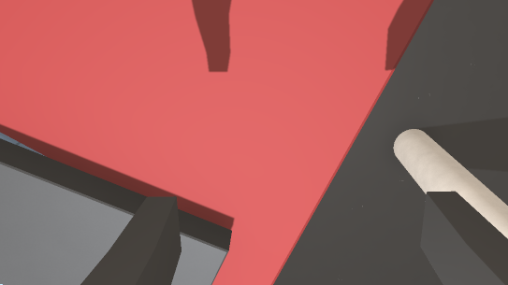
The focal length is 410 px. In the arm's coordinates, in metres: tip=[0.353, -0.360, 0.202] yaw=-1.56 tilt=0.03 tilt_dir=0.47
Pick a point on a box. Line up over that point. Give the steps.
Box: pixel (63, 220)
Going straight down, the gripper lands at: (287, 120)
Gap right in the image ≈ -0.116 m
Gap up in the image ≈ -0.045 m
Image right, in the arm's axes = (cos(yaw), sin(yaw)) = (cos(-1.56), sin(-1.56)) = (0.011, -1.000)
Image up, in the arm's axes = (-sin(yaw), cos(yaw)) = (1.000, 0.011)
Move = gap right × image right + gap up × image up = -0.116 × (0.011, -1.000) + (-0.045) × (1.000, 0.011) = (-0.046, 0.116) m
Goal = tip + move = (0.353, -0.360) + (-0.046, 0.116) = (0.307, -0.244) m
Length of the move = √((-0.046)² + 0.116²) = 0.125 m
Lined up before moving (within 0.02 m)? 0.125 ≥ 0.02, so no
